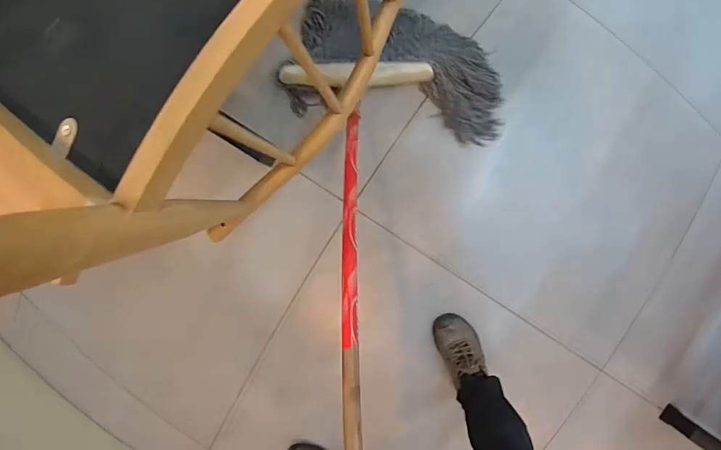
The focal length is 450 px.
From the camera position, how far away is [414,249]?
106.7 cm

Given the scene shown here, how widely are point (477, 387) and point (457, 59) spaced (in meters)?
0.78

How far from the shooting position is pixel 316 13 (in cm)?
104.6

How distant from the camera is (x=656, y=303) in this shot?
40.77 inches

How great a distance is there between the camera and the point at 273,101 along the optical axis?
3.530ft

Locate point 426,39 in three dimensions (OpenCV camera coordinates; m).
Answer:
(0.148, -0.460, 1.036)

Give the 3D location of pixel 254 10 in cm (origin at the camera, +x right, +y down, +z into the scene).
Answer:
(-7.1, -13.4, 25.6)

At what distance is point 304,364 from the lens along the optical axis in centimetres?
111.7

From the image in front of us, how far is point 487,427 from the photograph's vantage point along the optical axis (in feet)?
2.58

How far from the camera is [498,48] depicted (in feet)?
3.44

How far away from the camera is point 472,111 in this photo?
1.05 metres

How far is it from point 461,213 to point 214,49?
882 millimetres

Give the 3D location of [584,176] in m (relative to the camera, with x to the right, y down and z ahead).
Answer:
(0.564, -0.133, 1.040)

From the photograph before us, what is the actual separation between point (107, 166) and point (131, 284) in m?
0.87

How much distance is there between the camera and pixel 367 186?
106.9cm
